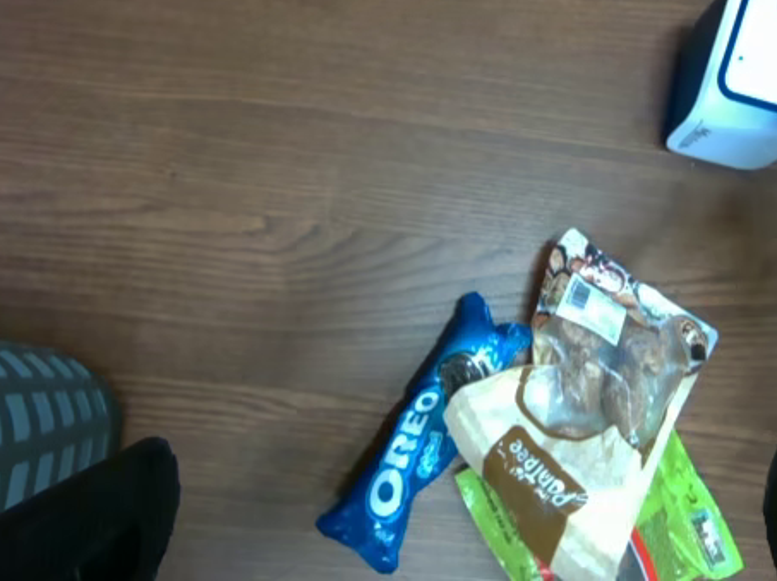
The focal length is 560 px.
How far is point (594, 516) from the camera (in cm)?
36.6
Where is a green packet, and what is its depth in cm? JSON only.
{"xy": [680, 549], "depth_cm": 40.3}
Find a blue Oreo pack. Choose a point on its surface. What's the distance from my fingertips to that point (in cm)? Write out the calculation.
Where the fingertips would meet: pixel (458, 471), depth ≈ 9.5 cm
Blue Oreo pack: pixel (479, 348), depth ≈ 38.8 cm
Ahead = object depth - fingertip depth = 38.8 - 9.5 = 29.3 cm
Right of the fingertips ≈ 1.2 cm
Down from the fingertips ≈ 1.8 cm
Total distance = √(ahead² + right² + down²) = √(29.3² + 1.2² + 1.8²) = 29.4 cm
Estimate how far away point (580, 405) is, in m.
0.392
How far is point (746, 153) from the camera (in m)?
0.440
